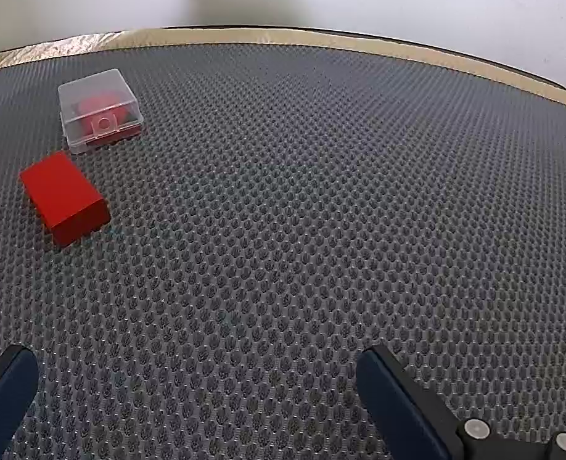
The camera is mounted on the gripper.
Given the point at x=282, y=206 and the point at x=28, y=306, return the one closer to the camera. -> The point at x=28, y=306.
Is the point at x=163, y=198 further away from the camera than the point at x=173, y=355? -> Yes.
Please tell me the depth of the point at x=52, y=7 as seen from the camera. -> 34.9 cm.
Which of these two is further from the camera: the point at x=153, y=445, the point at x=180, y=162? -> The point at x=180, y=162.
